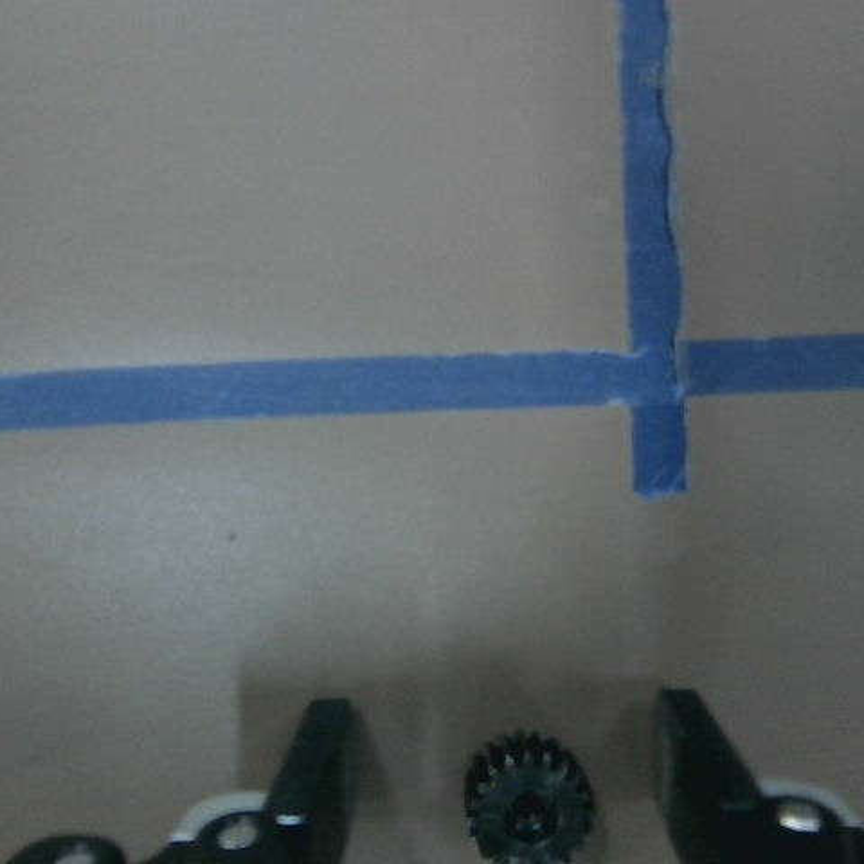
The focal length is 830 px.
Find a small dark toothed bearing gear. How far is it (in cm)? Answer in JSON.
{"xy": [526, 787], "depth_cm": 14.3}
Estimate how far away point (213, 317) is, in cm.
14.8
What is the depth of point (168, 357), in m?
0.148
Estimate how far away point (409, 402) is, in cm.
14.9
